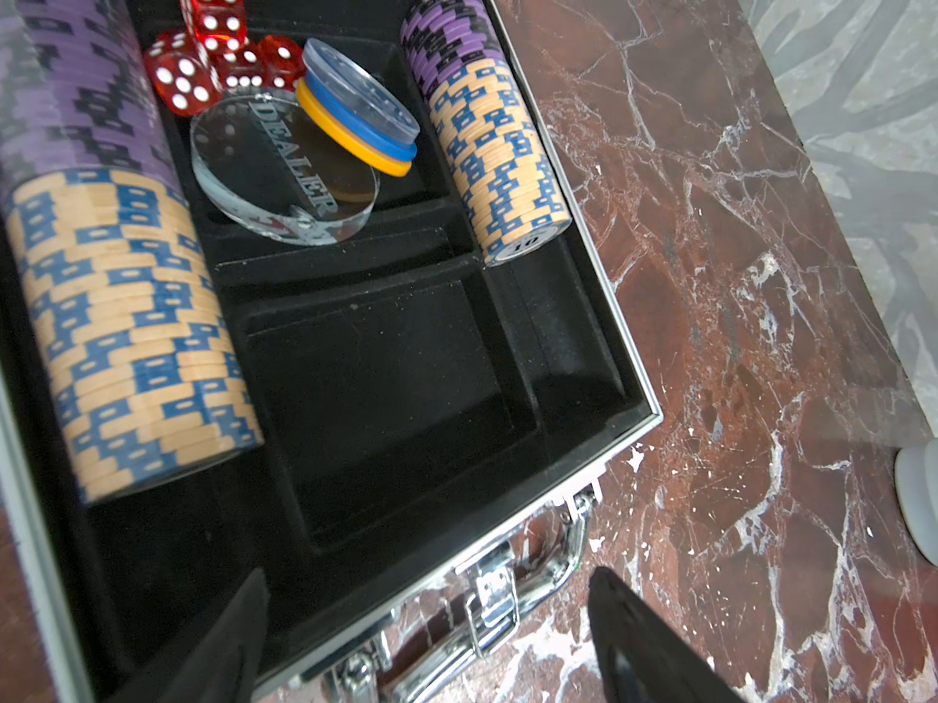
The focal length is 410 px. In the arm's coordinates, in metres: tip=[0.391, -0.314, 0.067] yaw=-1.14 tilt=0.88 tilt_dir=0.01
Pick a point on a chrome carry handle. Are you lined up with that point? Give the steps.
Chrome carry handle: at (500, 600)
Going straight down, the gripper lands at: (396, 579)
Error right in the picture ≈ 0.044 m
Error up in the picture ≈ -0.012 m
Picture right, in the arm's axes = (cos(yaw), sin(yaw)) = (cos(-1.14), sin(-1.14)) = (0.418, -0.909)
Picture up, in the arm's axes = (-sin(yaw), cos(yaw)) = (0.909, 0.418)
Move = error right × picture right + error up × picture up = 0.044 × (0.418, -0.909) + (-0.012) × (0.909, 0.418) = (0.007, -0.045) m
New position = tip + move = (0.391, -0.314) + (0.007, -0.045) = (0.398, -0.359) m
Distance to move = √(0.007² + (-0.045)²) = 0.046 m
Lined up (within 0.02 m)? 0.046 ≥ 0.02, so no
